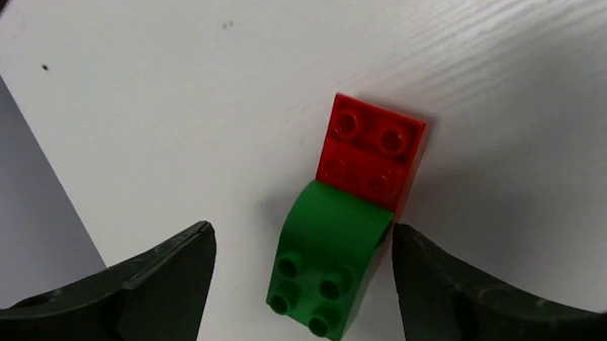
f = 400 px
To head to the red brick at column 372, row 152, should the green brick at column 327, row 269 move down or up in the image?
up
To widen the gripper's gap from the red brick at column 372, row 152, is a move to the left or to the right needed?
left
